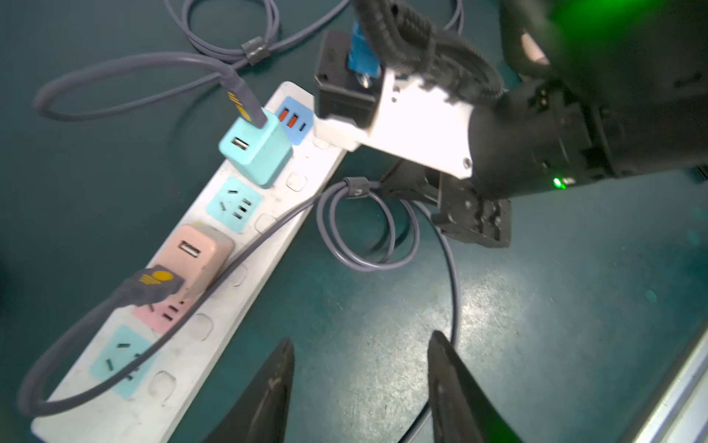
real distance the pink charger at pixel 199,249 to the mat at pixel 537,306 - 0.293 m
camera-to-strip at pixel 214,333 distance - 0.184 m
the teal charger at pixel 254,150 depth value - 0.163 m
the surface at 441,319 distance from the strip at pixel 214,333 - 0.189 m
